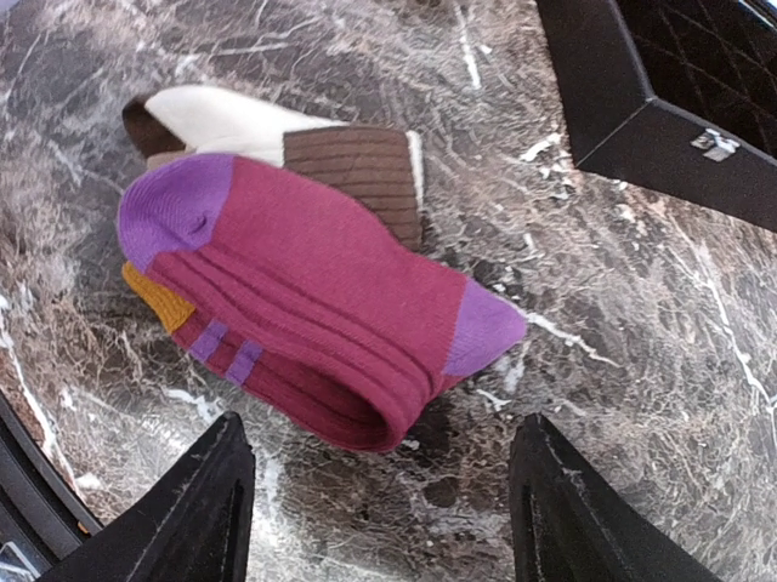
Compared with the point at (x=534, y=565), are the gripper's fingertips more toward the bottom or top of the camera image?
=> The gripper's fingertips are nearer the top of the camera image than the point at (x=534, y=565).
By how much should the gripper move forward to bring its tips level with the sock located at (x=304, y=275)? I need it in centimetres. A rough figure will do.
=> That'd be 9 cm.
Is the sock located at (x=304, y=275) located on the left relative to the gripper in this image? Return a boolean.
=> true
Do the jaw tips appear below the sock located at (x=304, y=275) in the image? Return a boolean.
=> True.
